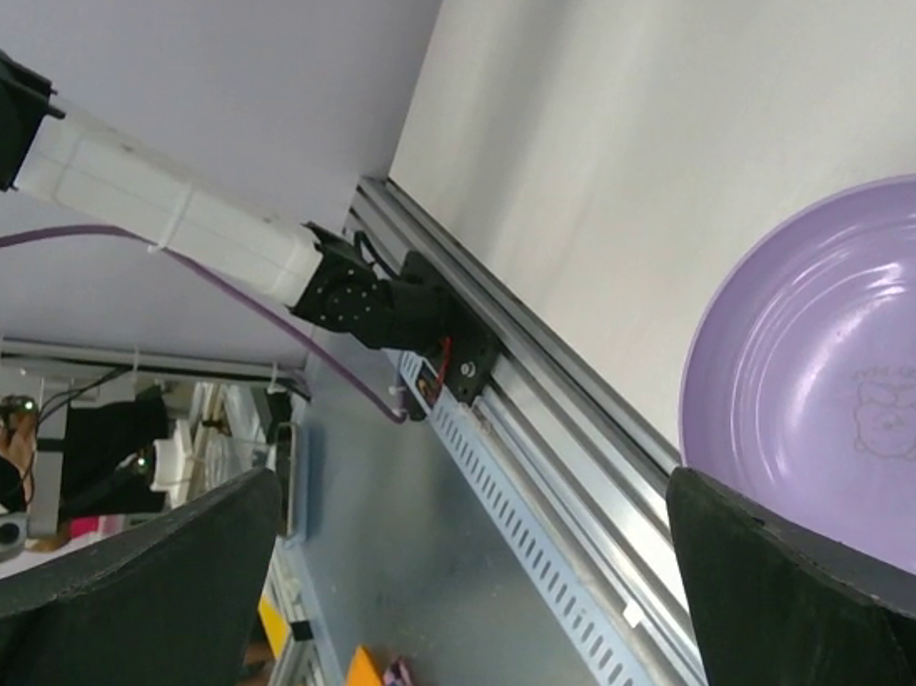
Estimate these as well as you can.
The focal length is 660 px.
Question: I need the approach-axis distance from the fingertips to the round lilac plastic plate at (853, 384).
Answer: approximately 4.5 inches

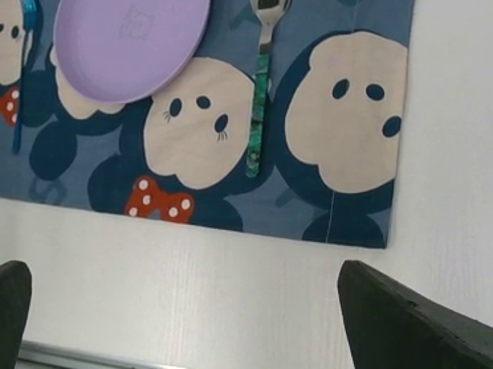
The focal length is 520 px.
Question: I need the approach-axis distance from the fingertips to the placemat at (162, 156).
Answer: approximately 11.6 inches

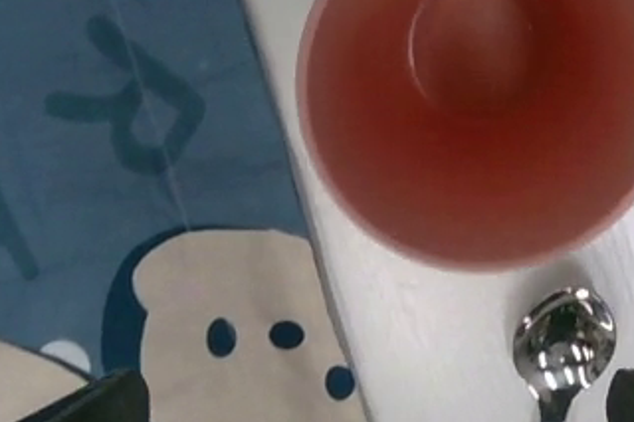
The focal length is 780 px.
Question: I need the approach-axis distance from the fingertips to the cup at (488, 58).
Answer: approximately 6.8 inches

